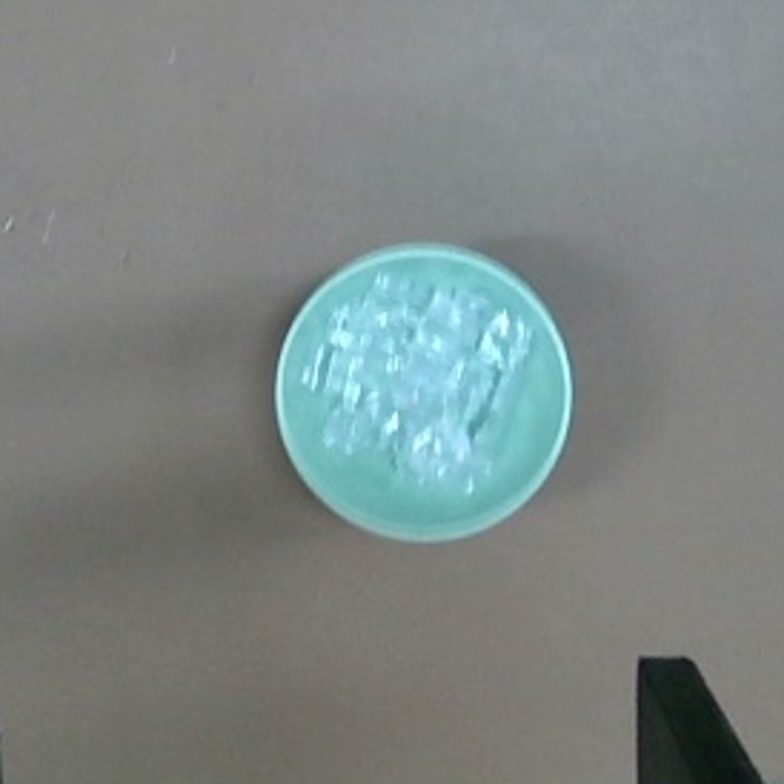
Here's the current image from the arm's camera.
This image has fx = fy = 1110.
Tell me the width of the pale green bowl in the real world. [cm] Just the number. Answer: 13.8
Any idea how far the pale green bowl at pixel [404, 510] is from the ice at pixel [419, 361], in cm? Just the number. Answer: 7.2
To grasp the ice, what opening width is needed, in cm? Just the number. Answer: 9.5
